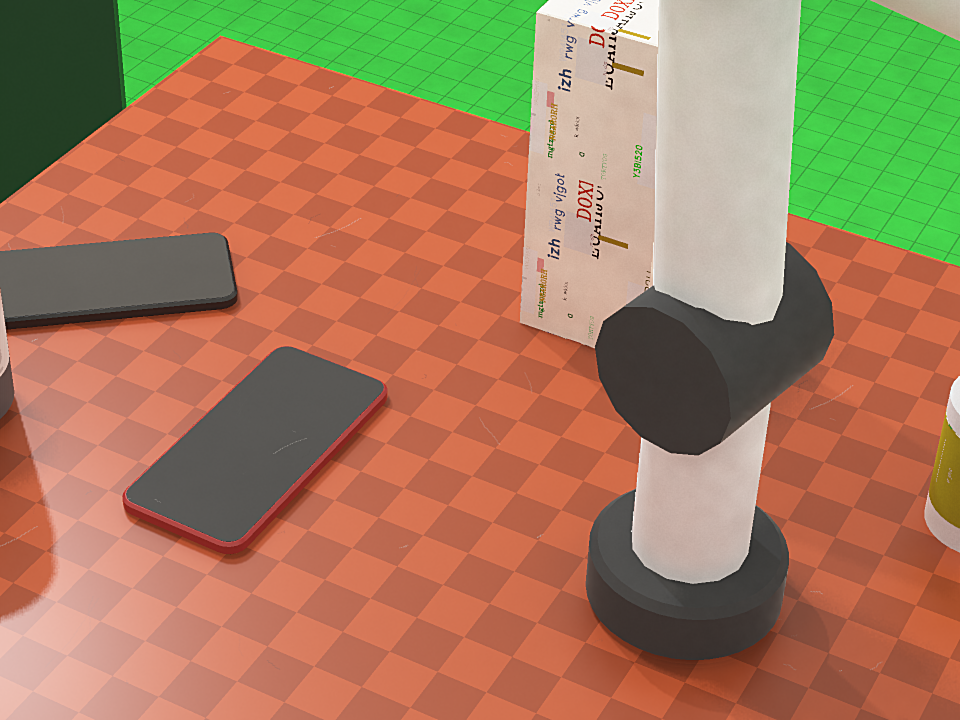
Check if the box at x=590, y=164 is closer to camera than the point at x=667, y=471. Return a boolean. false
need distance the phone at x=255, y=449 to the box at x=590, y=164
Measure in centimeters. 23.4
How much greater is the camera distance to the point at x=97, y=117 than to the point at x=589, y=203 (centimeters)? 112.5
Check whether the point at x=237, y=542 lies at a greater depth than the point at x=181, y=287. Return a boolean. false
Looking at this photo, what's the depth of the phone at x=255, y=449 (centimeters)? 111.1
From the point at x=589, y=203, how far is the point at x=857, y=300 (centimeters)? 19.8
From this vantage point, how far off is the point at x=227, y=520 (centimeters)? 106.7
